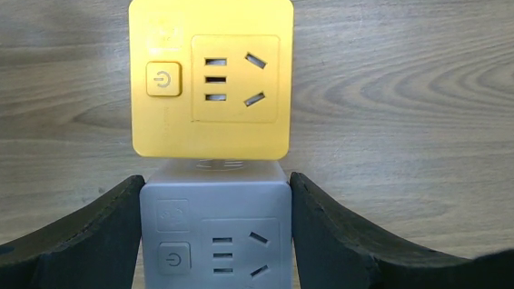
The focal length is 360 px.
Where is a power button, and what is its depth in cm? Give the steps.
Pixel: (172, 254)
Endpoints: (158, 258), (189, 258)
Apparent span = 189 - 158 = 31 px
True span ≈ 1.2 cm
Depth = focal length * true span / apparent span = 360 * 1.2 / 31 = 13.9 cm
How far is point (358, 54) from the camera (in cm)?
20.6
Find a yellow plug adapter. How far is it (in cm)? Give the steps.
Pixel: (212, 55)
Endpoints: (131, 77), (291, 77)
Apparent span = 291 - 131 = 160 px
True span ≈ 5.7 cm
Depth = focal length * true span / apparent span = 360 * 5.7 / 160 = 12.8 cm
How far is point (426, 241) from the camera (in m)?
0.221
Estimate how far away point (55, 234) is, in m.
0.089
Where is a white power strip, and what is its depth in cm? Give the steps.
Pixel: (217, 214)
Endpoints: (143, 242), (291, 240)
Apparent span = sqrt((291 - 143)^2 + (242 - 240)^2) = 148 px
True span ≈ 5.6 cm
Depth = focal length * true span / apparent span = 360 * 5.6 / 148 = 13.6 cm
